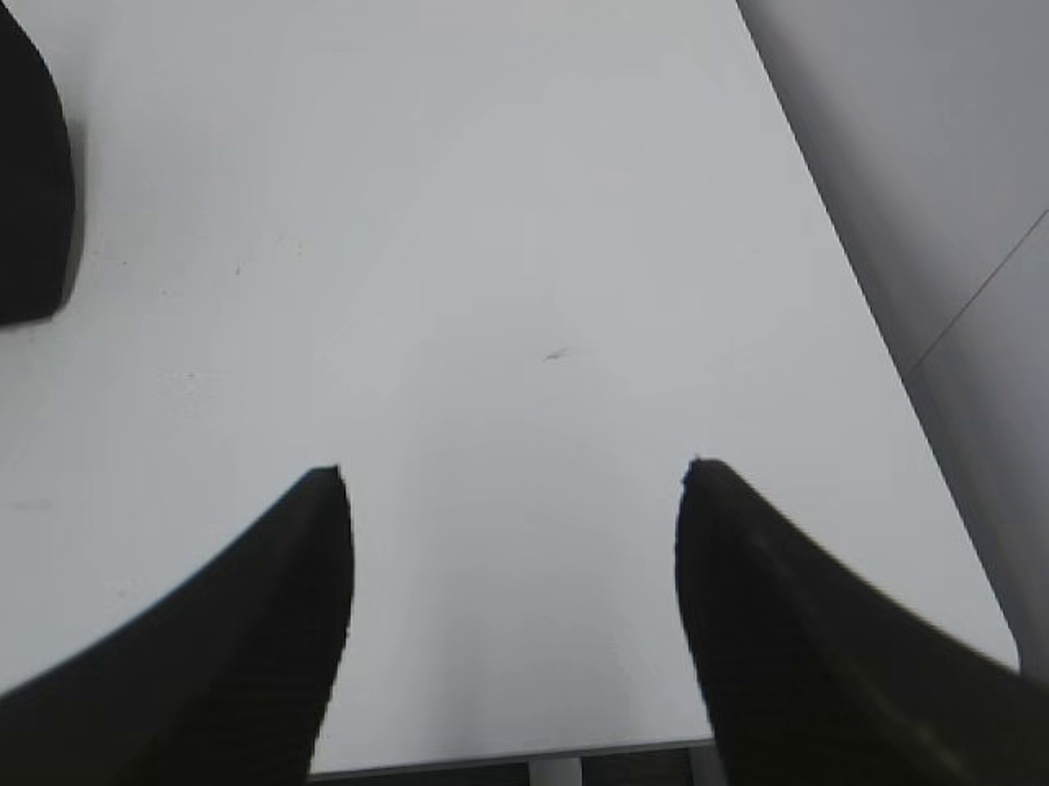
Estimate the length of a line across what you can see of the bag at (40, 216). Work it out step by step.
True size ≈ 14.2 cm
Edge pixels: (40, 54), (40, 320)
Apparent size = 320 − 54 = 266 px
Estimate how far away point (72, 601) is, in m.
0.325
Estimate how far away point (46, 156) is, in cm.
40.9
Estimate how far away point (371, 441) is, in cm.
37.1
